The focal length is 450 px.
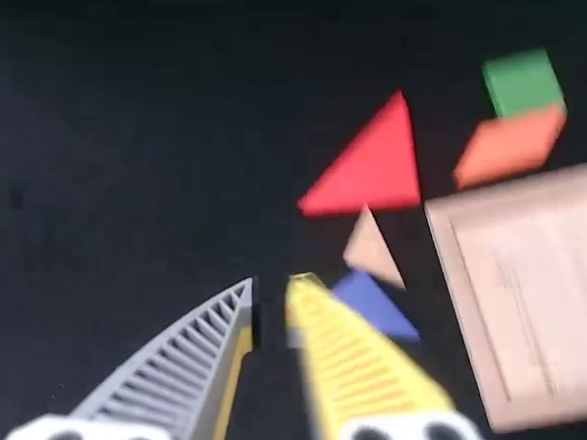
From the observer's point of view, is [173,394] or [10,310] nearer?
[173,394]

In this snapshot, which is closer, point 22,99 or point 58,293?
point 58,293

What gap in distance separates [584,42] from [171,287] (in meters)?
0.29

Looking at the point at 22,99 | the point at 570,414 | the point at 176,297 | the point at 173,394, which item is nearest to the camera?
the point at 173,394

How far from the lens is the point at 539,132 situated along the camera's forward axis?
0.859 feet

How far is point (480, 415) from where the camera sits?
0.23 m

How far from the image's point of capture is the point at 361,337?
0.333 ft

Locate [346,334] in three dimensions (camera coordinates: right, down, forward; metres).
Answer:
(0.012, 0.026, 0.103)

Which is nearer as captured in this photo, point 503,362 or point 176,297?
point 503,362

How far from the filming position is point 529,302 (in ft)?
0.78

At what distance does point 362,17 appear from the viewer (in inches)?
11.87

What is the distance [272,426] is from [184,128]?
0.623 ft

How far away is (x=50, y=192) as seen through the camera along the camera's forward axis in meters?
0.29

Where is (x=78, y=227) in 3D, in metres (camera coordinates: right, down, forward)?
(-0.139, 0.005, 0.285)

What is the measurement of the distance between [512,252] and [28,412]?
0.29 meters

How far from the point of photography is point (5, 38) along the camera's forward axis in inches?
13.09

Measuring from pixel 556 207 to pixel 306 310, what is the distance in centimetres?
19.7

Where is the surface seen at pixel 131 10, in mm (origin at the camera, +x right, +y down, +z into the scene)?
(-118, -153, 323)

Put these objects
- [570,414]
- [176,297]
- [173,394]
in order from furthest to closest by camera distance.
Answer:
[176,297] → [570,414] → [173,394]

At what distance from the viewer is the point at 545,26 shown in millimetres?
281

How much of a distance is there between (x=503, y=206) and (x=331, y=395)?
0.667 feet

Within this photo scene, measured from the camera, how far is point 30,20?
0.33 metres
